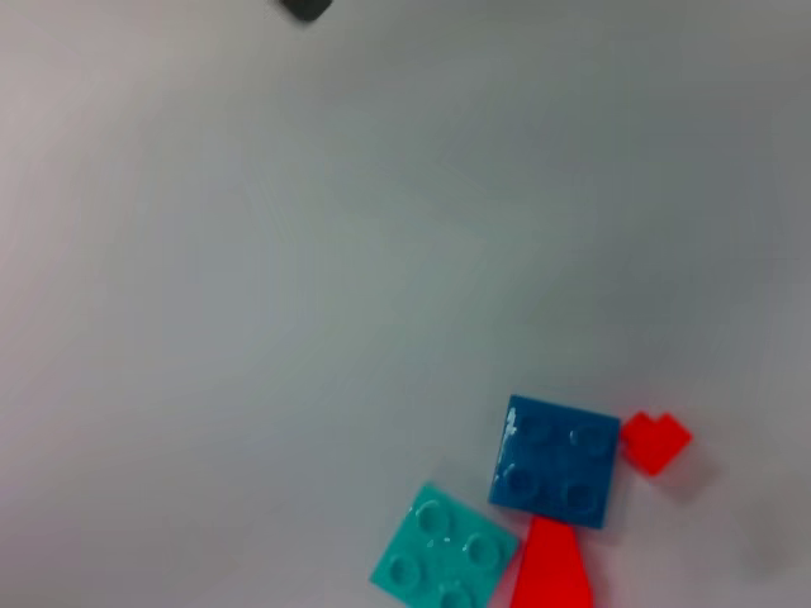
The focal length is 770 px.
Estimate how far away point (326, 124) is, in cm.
25.3
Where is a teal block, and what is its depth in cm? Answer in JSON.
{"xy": [444, 552], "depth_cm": 20.9}
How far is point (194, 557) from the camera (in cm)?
22.5
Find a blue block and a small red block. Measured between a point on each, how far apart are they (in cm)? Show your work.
Blue block: pixel (558, 462), depth ≈ 20.9 cm
Small red block: pixel (655, 438), depth ≈ 21.0 cm
Offset in the image plane ≈ 2.7 cm
Depth offset = 21.0 − 20.9 = 0.1 cm
Total distance = √(offset in the image plane² + depth offset²) = √(2.7² + 0.1²) = 2.7 cm
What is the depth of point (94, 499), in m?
0.23
